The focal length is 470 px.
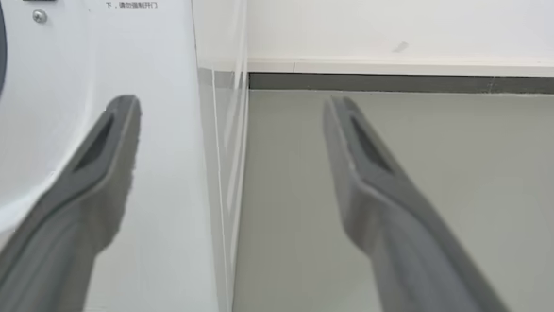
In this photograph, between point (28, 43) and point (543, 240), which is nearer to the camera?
point (28, 43)

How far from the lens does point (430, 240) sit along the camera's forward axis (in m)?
0.078

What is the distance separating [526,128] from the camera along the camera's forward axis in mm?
909

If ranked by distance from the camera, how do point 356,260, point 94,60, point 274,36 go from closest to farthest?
point 94,60 → point 356,260 → point 274,36

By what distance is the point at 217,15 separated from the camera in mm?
362

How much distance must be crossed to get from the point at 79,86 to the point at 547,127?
0.881m

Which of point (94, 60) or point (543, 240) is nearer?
point (94, 60)

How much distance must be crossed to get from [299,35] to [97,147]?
2.838ft

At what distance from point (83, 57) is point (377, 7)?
69.6 cm

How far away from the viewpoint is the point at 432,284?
7.4cm

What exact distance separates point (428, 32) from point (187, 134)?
721 millimetres

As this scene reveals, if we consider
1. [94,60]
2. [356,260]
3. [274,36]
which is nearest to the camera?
[94,60]

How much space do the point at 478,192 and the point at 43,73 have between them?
2.298ft

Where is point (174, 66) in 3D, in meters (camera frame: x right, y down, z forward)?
(-0.064, -0.055, 0.278)

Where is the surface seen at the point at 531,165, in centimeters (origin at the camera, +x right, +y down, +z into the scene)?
(42.8, 1.3, 83.9)

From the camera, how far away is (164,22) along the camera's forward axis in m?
0.258

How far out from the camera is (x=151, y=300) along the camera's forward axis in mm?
461

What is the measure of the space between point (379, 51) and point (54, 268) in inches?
36.42

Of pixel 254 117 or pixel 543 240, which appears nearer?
pixel 543 240

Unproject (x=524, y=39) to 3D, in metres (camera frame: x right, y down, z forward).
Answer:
(0.467, -0.223, 0.904)

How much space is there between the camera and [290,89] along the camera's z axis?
1018mm

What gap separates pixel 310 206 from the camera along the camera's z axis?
0.778 m

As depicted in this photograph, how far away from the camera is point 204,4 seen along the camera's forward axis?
0.297 metres
